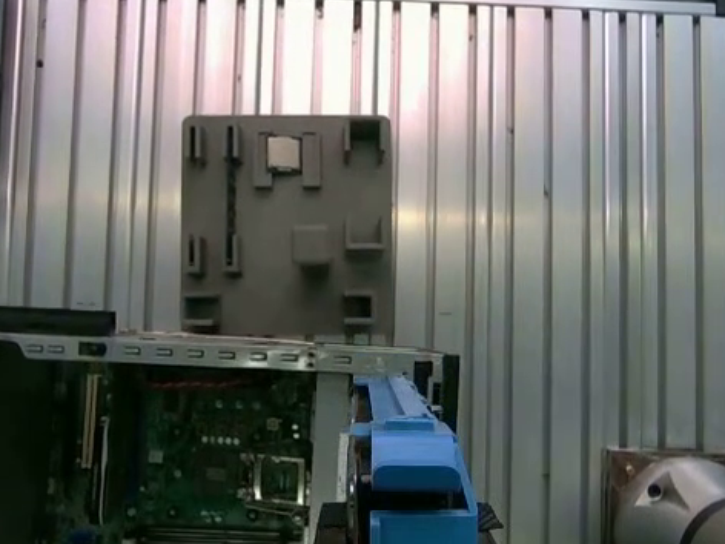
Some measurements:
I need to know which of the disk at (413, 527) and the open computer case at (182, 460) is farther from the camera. The open computer case.
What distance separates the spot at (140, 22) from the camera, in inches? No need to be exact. 25in.
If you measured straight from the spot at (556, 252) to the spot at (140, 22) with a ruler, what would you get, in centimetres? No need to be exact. 49cm.
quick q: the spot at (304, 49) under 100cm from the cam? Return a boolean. True
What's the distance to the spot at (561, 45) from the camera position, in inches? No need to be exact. 25in.
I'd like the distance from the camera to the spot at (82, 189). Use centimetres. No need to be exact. 61cm.
